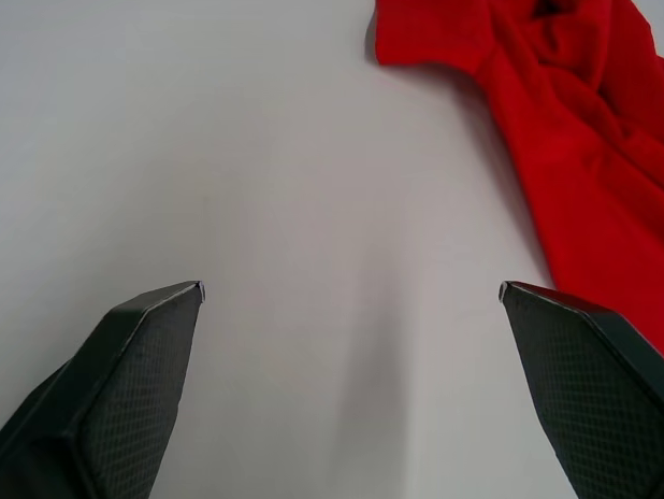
Question: whether point (155, 455) is farther from the viewer than point (415, 41)
Answer: no

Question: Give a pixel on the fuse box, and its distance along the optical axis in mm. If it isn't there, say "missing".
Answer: missing

Question: Quick one: depth of point (332, 279)? Measure in mm.
Answer: 139 mm

Question: Judging by depth only, is the t-shirt at (568, 112) nearer to the viewer than point (285, 265)? If it isn't there, say "missing".
Answer: no

